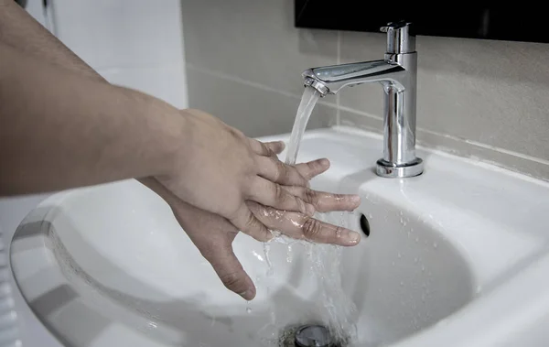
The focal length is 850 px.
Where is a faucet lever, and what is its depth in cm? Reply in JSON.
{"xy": [399, 37], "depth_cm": 94.3}
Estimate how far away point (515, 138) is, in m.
0.951
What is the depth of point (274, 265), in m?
1.067
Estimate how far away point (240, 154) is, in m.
0.796
